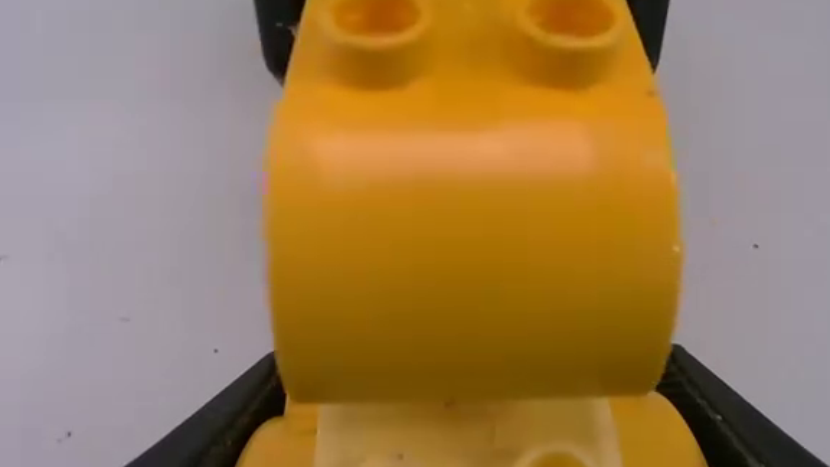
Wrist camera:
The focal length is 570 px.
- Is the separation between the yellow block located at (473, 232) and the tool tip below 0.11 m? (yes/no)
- yes
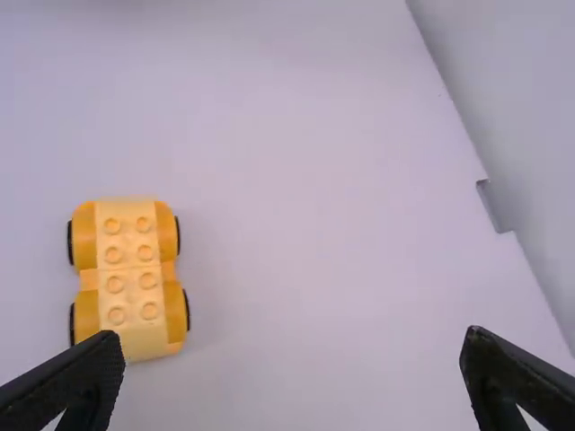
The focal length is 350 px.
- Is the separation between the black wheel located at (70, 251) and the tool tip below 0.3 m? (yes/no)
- yes
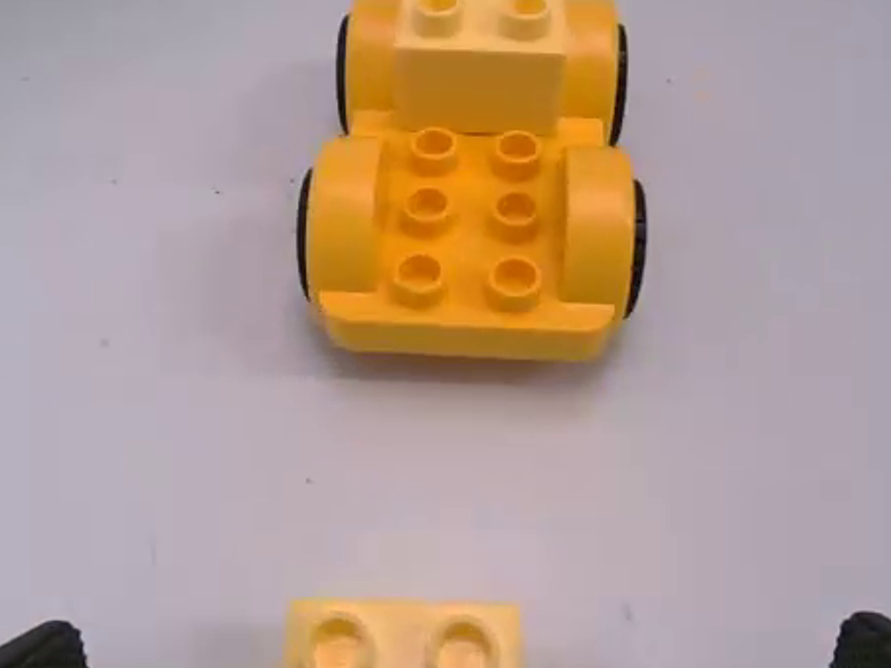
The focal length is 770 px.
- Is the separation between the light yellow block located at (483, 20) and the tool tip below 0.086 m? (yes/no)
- no
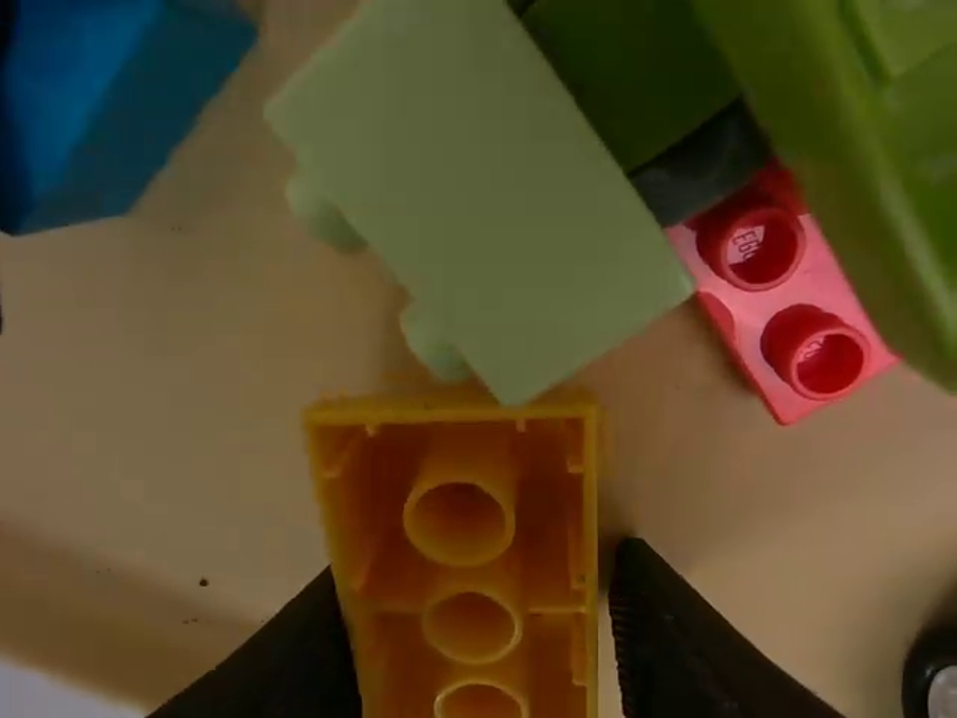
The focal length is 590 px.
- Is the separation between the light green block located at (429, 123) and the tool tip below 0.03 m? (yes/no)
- no
